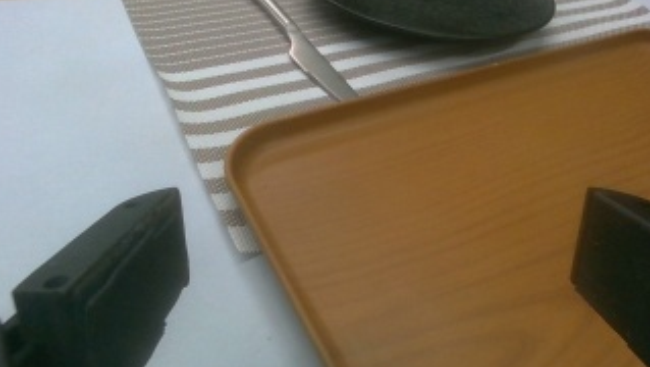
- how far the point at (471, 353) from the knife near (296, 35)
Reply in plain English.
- As the crow flies, the point at (471, 353) to the knife near (296, 35) is 242 millimeters.
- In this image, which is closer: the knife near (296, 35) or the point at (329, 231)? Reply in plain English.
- Of the knife near (296, 35) and the point at (329, 231), the shallower in depth is the point at (329, 231).
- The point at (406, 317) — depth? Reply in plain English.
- In camera coordinates, the point at (406, 317) has a depth of 168 millimeters.
